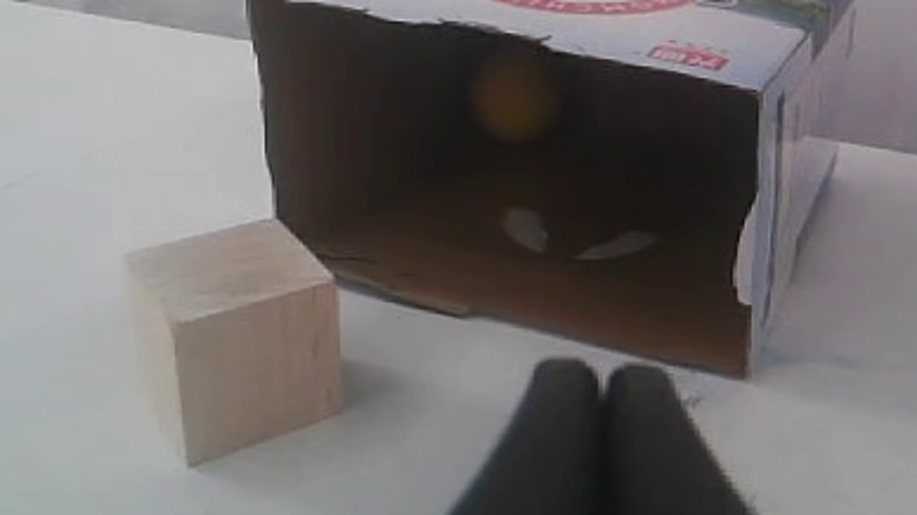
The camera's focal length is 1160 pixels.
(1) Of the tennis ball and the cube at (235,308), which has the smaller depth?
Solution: The cube.
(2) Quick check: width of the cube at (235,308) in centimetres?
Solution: 8 cm.
